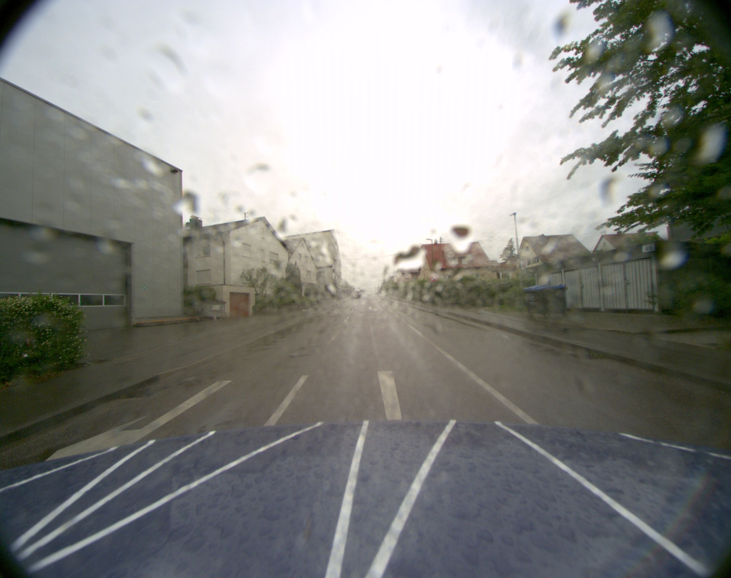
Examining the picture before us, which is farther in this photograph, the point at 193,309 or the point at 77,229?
the point at 193,309

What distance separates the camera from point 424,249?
46511mm

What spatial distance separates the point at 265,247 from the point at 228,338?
22.2 meters

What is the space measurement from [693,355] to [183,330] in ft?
58.3

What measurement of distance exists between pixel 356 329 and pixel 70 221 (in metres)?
15.2

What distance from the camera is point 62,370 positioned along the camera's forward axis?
530 centimetres

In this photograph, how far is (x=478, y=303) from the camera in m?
21.4

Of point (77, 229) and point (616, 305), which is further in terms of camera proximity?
point (77, 229)

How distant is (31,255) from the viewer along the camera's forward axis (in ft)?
38.4

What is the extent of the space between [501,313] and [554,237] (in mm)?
45111

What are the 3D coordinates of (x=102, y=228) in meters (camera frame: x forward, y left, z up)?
(13.94, 14.35, 3.44)

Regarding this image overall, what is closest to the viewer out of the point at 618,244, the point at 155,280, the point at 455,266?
the point at 155,280

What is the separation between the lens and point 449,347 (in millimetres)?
7229

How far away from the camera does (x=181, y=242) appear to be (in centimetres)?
1814

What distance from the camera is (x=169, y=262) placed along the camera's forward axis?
17.3m

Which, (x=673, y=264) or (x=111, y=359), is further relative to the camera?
(x=673, y=264)

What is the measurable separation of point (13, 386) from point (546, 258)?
178 ft

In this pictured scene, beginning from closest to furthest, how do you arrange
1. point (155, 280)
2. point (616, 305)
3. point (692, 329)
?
point (692, 329), point (616, 305), point (155, 280)

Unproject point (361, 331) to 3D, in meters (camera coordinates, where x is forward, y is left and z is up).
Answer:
(10.71, 0.24, -1.66)

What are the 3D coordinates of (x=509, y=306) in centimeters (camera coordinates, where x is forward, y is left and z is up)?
(1519, -845, -87)

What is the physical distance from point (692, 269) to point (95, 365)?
56.2ft

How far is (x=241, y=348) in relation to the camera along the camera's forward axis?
8523 mm

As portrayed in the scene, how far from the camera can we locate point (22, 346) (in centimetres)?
489
